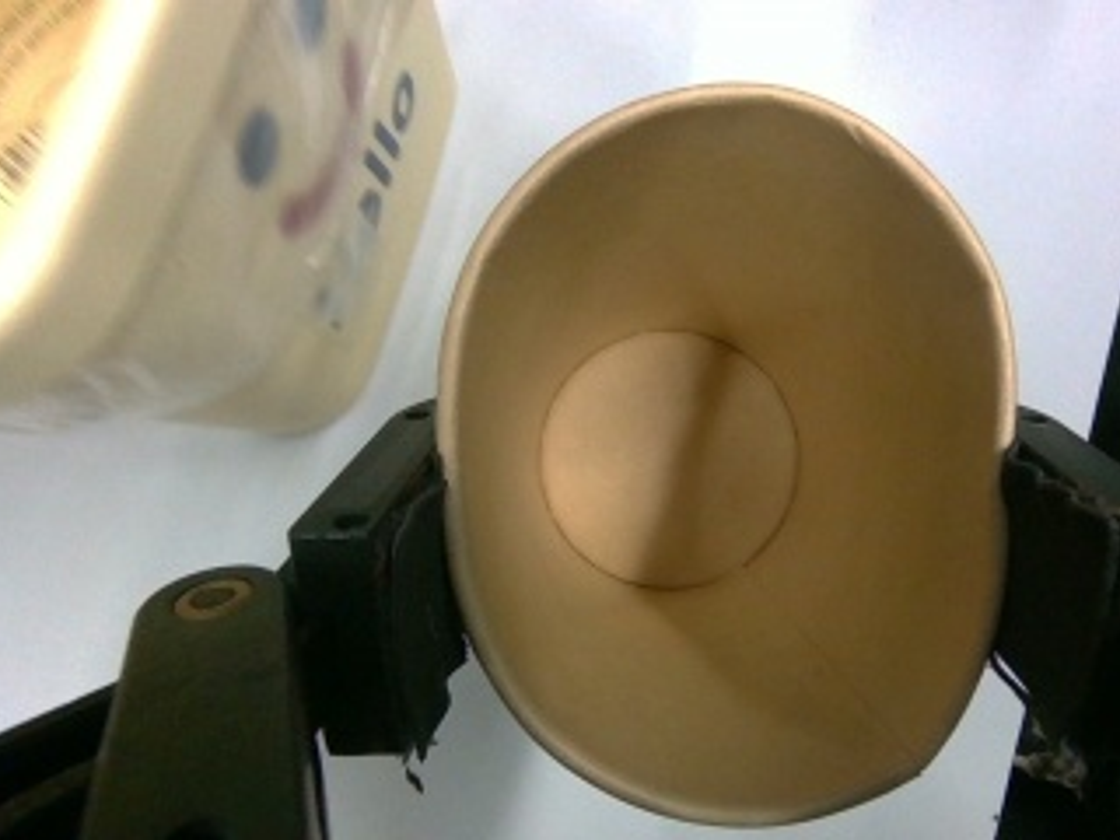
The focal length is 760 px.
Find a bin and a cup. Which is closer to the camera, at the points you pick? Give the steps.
Bin: pixel (127, 194), depth ≈ 10.4 cm
Cup: pixel (726, 474), depth ≈ 15.4 cm
Comparison: 10.4 < 15.4
Answer: bin
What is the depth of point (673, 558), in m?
0.15
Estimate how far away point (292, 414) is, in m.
0.21
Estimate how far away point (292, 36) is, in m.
0.14
